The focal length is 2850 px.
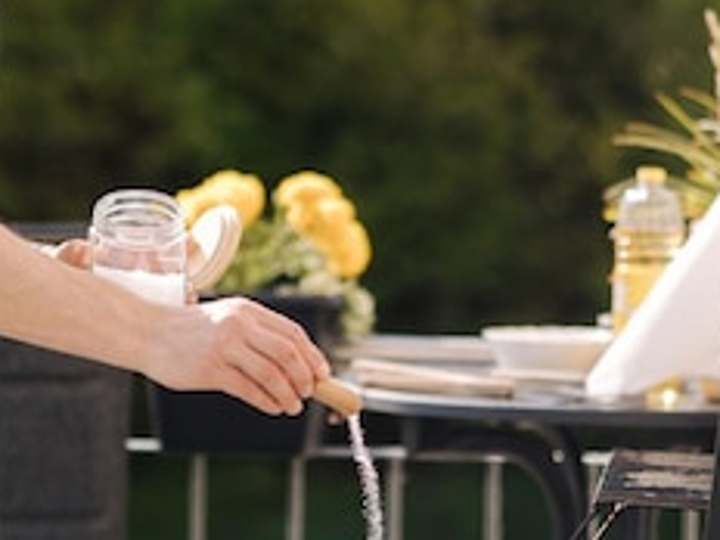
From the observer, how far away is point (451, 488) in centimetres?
1440

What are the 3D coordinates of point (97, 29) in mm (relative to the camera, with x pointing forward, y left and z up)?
(13345, 1232, 1131)

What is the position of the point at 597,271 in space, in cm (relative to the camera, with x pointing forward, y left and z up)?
(1302, -107, 0)

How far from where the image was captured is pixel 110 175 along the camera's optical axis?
526 inches

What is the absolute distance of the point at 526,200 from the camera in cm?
1329

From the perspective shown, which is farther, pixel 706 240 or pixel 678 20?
pixel 678 20

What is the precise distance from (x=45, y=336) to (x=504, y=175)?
36.3ft

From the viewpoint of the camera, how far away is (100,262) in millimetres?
2587

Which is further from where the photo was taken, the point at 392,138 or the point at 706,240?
the point at 392,138

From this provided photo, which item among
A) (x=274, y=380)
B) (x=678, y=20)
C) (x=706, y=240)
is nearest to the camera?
(x=274, y=380)

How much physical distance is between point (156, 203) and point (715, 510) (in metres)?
0.57

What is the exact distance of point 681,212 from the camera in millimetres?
4115

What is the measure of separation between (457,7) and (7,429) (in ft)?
31.5

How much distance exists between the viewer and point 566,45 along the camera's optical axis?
1320 cm

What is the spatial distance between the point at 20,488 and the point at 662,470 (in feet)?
3.76

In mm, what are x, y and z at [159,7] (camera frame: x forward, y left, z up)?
(13351, 939, 1233)

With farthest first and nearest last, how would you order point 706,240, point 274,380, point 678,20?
point 678,20 → point 706,240 → point 274,380

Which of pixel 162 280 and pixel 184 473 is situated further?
pixel 184 473

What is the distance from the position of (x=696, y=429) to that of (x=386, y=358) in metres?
1.05

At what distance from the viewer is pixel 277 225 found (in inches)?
175

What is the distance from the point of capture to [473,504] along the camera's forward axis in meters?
14.1

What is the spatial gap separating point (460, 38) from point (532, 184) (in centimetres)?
77

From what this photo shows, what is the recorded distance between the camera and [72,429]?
385 cm
